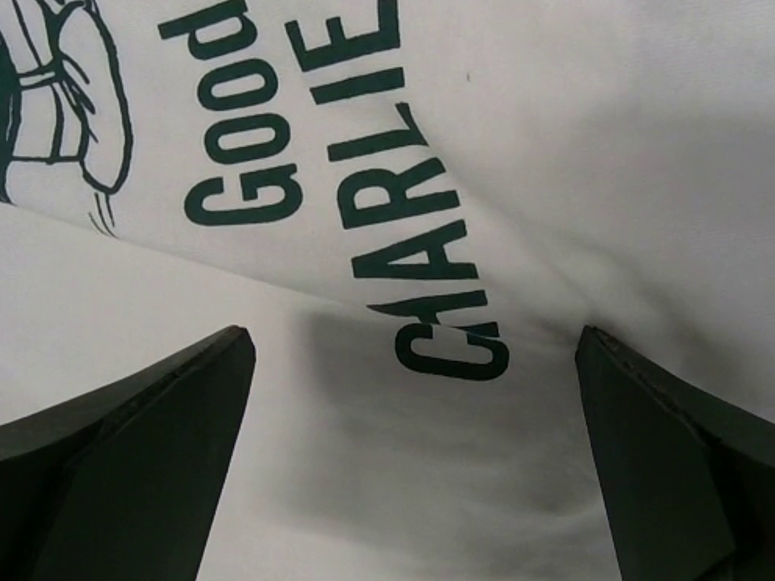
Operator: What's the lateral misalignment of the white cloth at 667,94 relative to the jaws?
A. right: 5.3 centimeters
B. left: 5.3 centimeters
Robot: A.
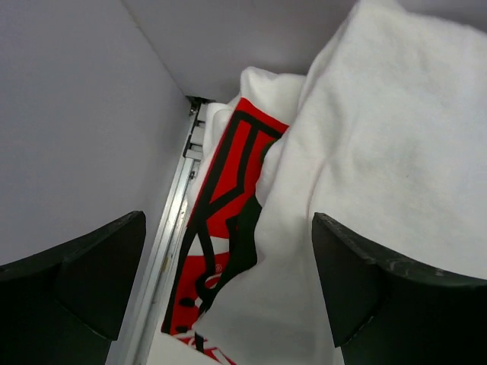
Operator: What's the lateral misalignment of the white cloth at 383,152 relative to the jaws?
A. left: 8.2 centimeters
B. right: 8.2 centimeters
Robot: B.
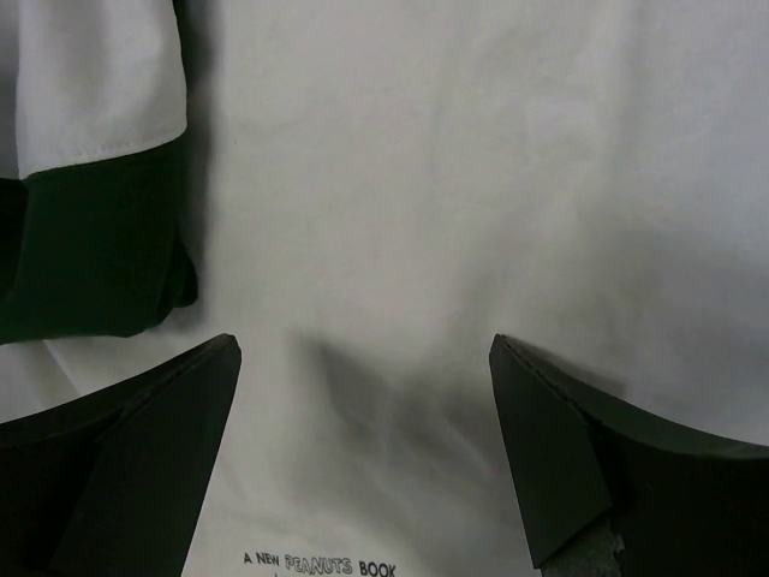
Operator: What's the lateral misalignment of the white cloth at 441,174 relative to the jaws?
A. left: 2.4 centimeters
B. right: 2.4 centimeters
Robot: B.
